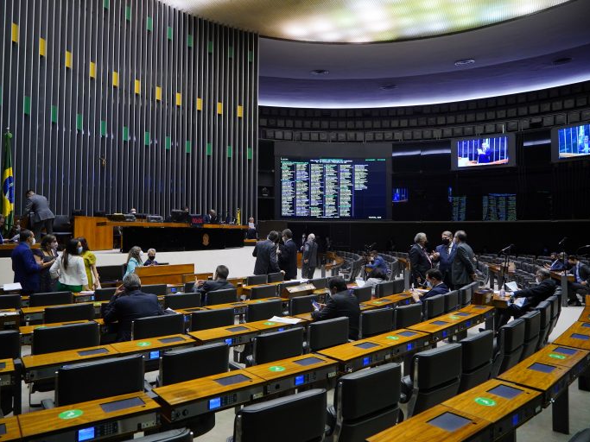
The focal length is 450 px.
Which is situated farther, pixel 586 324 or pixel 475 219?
pixel 475 219

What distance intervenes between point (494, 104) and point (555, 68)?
2137 millimetres

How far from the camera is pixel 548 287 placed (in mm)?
5155

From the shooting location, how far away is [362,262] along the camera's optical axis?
12.5 metres

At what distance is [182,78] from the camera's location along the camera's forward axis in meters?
12.6

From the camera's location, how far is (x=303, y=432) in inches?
77.4

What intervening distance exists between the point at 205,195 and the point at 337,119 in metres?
7.01

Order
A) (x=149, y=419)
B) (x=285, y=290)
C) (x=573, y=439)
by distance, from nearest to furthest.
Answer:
(x=573, y=439)
(x=149, y=419)
(x=285, y=290)

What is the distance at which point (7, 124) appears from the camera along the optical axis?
9.21 meters

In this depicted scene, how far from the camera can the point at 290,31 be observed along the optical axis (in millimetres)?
13713

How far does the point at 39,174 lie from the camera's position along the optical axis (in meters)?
9.75

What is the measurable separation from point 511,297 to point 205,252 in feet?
19.3

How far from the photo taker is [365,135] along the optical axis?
17.4 meters

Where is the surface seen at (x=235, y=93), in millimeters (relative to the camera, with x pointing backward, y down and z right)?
(-13865, -3947, -1851)

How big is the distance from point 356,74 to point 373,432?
16.3 meters

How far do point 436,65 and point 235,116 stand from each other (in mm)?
7459

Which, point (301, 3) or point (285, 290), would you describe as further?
point (301, 3)

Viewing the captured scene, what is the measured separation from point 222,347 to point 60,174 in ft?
29.7

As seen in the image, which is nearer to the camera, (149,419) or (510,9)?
(149,419)

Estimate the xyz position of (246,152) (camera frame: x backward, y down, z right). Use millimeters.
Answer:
(-14202, -2178, -1538)

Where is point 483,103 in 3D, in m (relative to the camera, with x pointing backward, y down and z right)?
(-16.37, -4.24, 6.77)

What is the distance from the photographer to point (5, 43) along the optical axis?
9.21 metres

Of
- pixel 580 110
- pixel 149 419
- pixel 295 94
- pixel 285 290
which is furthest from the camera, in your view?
pixel 295 94
